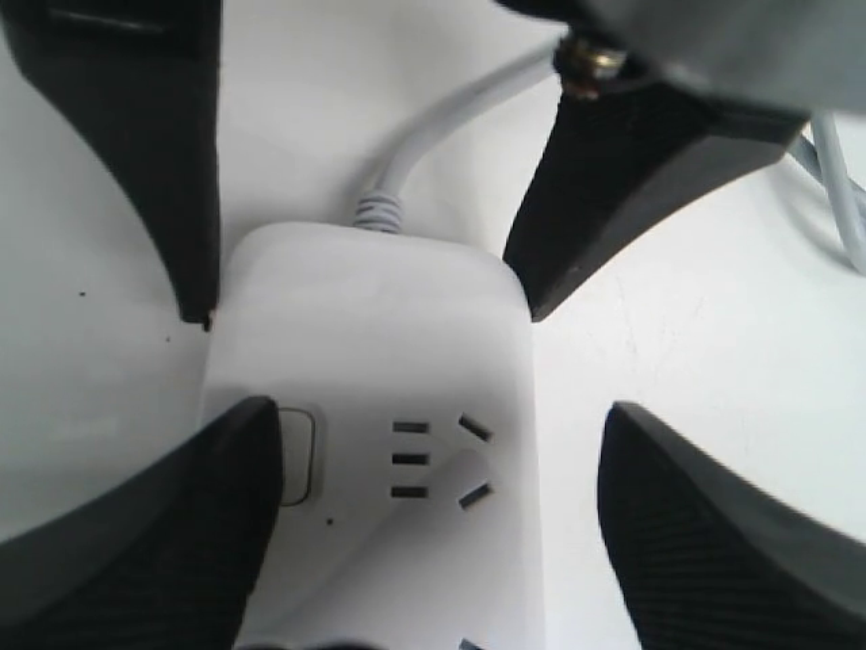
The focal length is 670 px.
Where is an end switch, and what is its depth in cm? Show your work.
Position in the image: (301, 454)
Edges: (296, 409), (299, 502)
Size in pixels = sqrt((299 - 296)^2 + (502 - 409)^2) = 93 px
True size: about 1.8 cm
Depth = focal length * true size / size in pixels = 670 * 1.8 / 93 = 13.0 cm
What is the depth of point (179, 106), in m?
0.09
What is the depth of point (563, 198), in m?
0.15
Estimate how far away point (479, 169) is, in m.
0.20
